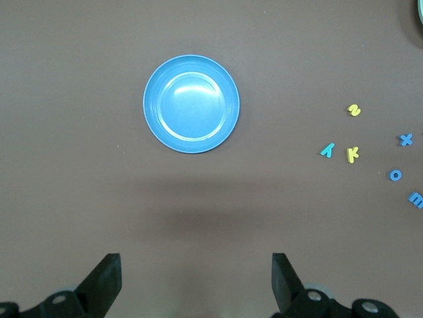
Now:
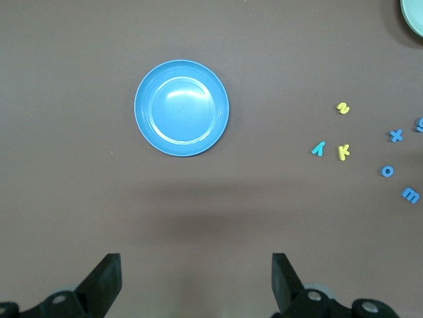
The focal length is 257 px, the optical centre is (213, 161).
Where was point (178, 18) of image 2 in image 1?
[191, 12]
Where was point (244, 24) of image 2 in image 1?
[258, 20]
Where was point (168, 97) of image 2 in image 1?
[178, 93]
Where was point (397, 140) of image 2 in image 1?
[407, 144]
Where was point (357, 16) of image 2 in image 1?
[372, 17]
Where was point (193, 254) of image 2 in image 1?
[197, 251]
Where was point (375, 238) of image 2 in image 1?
[379, 242]
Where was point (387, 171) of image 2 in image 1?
[395, 175]
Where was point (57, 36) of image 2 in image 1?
[66, 25]
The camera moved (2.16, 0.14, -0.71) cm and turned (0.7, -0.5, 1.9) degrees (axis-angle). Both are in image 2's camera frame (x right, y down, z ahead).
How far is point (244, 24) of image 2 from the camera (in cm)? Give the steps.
Same point in image 1: (258, 20)
Lens distortion: small
With the camera's turn undone = (258, 20) rotated by (-0.7, 0.5, -1.9) degrees = (255, 22)
Parallax in x = 255 − 244 = 11 px
Pixels from centre = 255 − 213 = 42 px
Depth = (focal length × move right − pixels from centre × move ahead) ÷ parallax = (257 × 2.16 − 42 × (-0.71)) ÷ 11 = (555.12 − (-29.82)) ÷ 11 = 584.94 ÷ 11 = 53.2 cm
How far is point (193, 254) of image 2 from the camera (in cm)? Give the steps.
Same point in image 1: (197, 251)
Lens distortion: small
With the camera's turn undone = (197, 251) rotated by (-0.7, 0.5, -1.9) degrees = (202, 255)
Parallax in x = 202 − 193 = 9 px, too small to triangulate
Depth ≈ 60.4 cm
